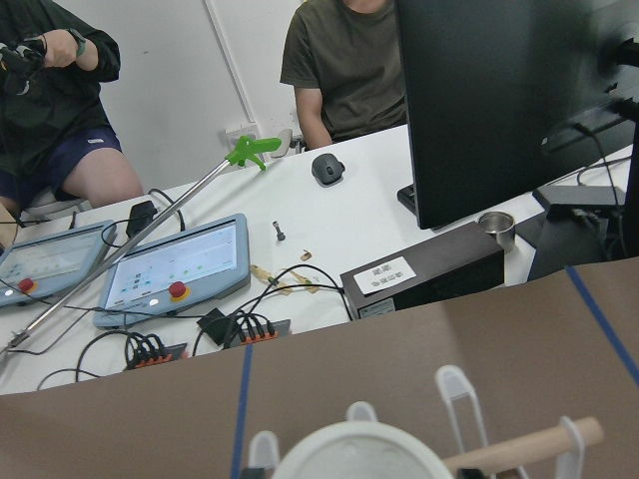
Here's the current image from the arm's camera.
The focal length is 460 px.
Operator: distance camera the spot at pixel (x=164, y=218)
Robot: 100.3cm
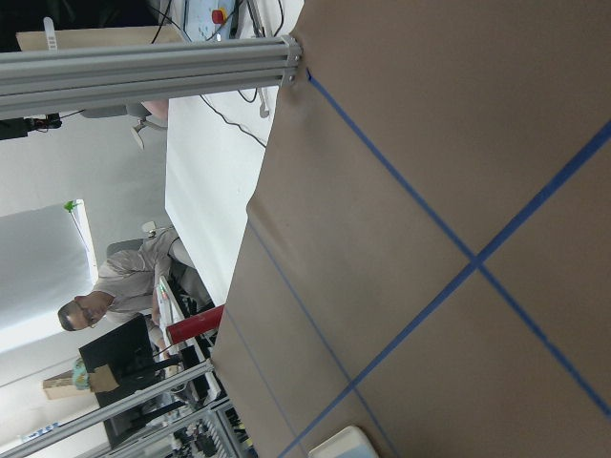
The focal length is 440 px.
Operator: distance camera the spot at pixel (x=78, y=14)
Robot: 134.3cm
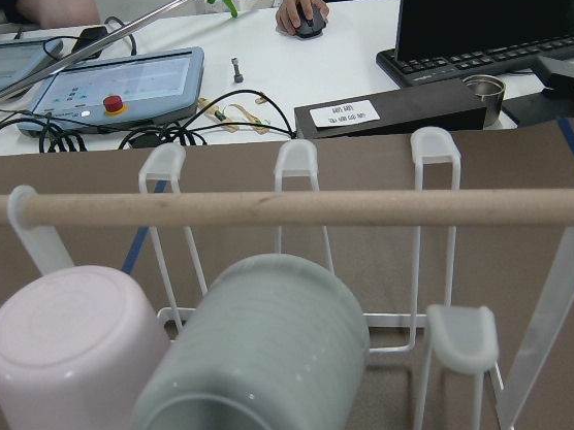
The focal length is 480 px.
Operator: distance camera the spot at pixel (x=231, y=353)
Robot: 14.2cm
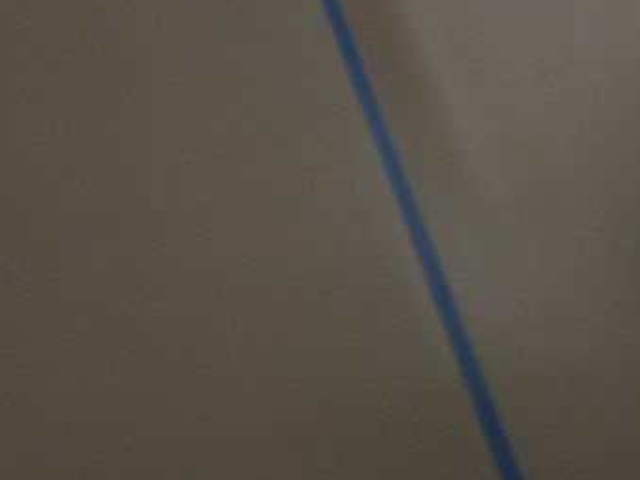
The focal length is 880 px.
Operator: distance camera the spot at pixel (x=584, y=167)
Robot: 48.6cm
